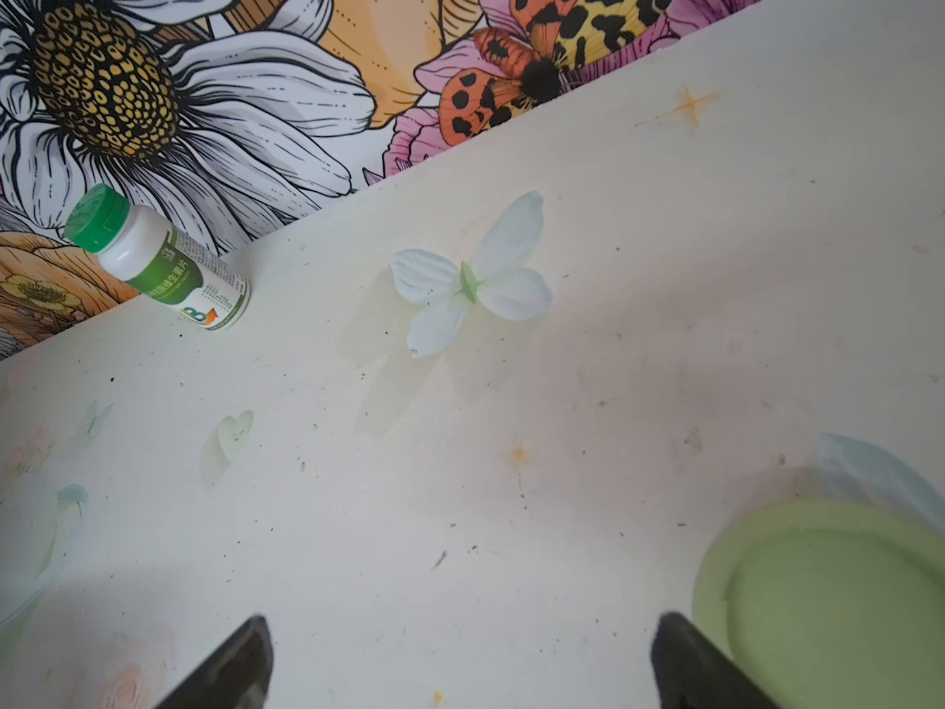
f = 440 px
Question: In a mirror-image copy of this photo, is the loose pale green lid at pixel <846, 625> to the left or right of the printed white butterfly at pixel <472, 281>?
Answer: Left.

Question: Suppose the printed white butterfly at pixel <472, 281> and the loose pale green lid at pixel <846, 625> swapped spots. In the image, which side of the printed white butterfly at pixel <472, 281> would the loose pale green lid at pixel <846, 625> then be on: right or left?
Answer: Left.

